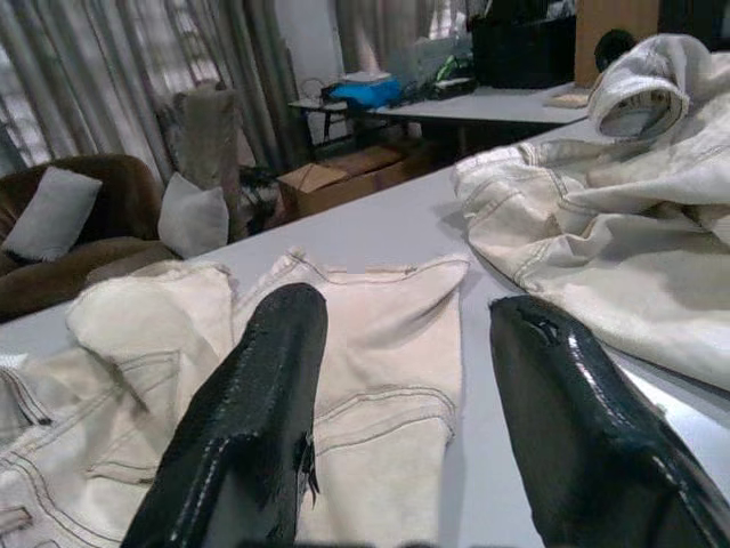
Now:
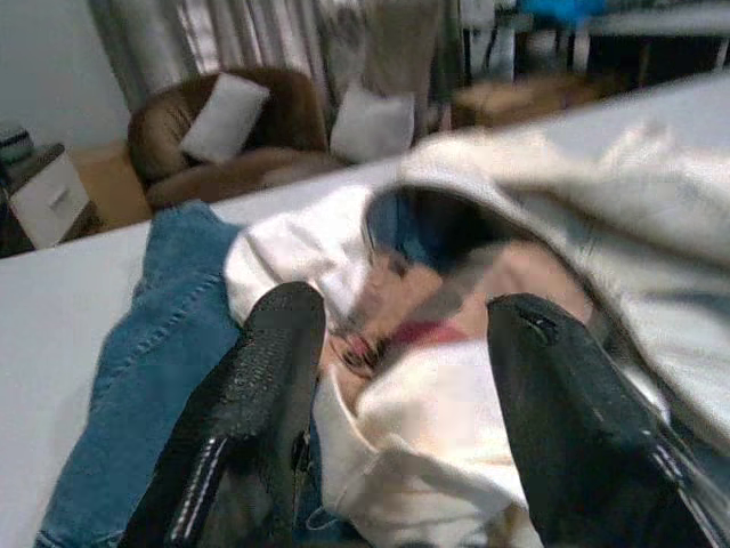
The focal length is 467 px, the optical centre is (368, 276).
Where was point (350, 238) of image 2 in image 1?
out of view
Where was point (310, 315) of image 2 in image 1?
on the gripper
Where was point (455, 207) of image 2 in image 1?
out of view
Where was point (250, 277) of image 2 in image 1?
out of view
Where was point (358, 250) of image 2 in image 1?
out of view
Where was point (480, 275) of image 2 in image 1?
out of view
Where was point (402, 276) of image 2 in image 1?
out of view
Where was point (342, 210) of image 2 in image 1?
out of view
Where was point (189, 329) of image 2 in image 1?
out of view
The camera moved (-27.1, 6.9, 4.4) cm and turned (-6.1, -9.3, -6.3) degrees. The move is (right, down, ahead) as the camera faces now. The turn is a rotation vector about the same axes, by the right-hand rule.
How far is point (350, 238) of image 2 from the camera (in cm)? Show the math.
Same point in image 1: out of view, so can't triangulate
Estimated depth: about 28.8 cm
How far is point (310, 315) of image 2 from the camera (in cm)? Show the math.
Same point in image 1: it moves with the camera, so can't triangulate
Estimated depth: about 9.0 cm
